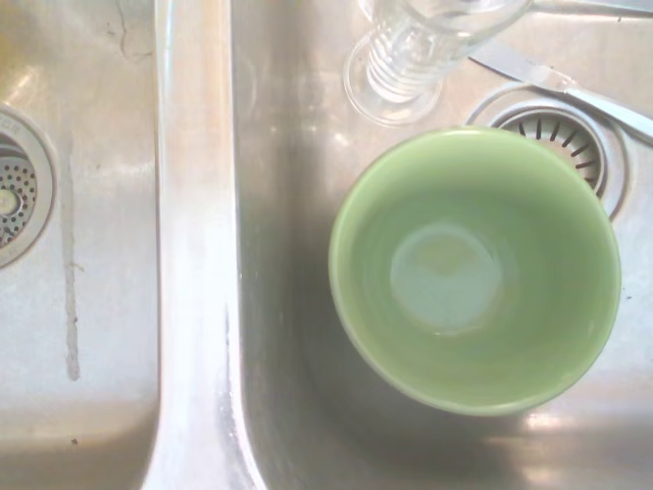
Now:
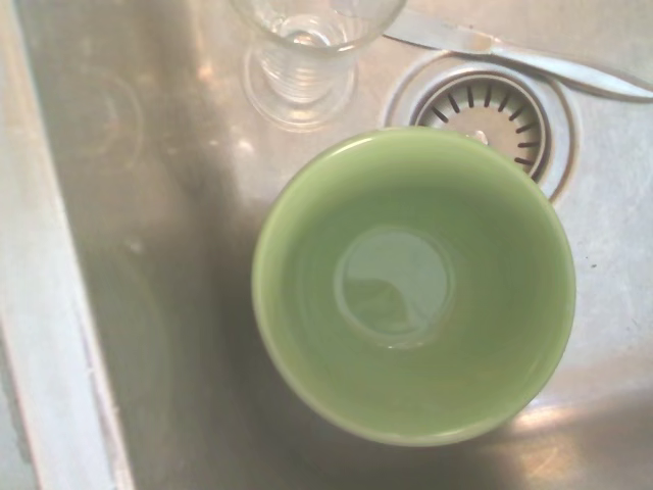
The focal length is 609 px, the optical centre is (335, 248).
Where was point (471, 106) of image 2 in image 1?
[538, 138]
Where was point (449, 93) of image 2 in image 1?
[520, 122]
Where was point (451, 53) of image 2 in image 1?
[530, 86]
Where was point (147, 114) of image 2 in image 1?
[272, 77]
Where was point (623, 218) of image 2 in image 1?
out of view
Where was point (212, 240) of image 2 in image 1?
[292, 206]
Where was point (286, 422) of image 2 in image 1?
[323, 385]
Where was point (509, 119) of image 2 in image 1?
[571, 155]
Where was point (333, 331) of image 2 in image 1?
[385, 306]
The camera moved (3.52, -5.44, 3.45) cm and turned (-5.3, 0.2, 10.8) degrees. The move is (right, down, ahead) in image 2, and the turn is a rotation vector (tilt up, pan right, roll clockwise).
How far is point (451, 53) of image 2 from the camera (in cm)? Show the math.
In image 1: (530, 86)
Lens distortion: small
Corrected for the turn = (530, 86) rotated by (5.3, -0.2, -10.8) degrees = (494, -11)
Parallax in y = -11 − 53 = -64 px
Pixels from centre = -11 − 248 = -259 px
Depth = (focal length × move down − pixels from centre × move ahead) / parallax = (609 × (-5.44) − (-259) × 3.45) / (-64) = (-3312.96 − (-893.55)) / (-64) = -2419.41 / (-64) = 37.8 cm
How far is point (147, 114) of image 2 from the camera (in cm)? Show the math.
In image 1: (272, 77)
Lens distortion: small
Corrected for the turn = (272, 77) rotated by (5.3, -0.2, -10.8) degrees = (231, 30)
Parallax in x = 231 − 147 = 84 px
Pixels from centre = 231 − 335 = -104 px
Depth = (focal length × move right − pixels from centre × move ahead) / parallax = (609 × 3.52 − (-104) × 3.45) / 84 = (2143.68 − (-358.8)) / 84 = 2502.48 / 84 = 29.8 cm
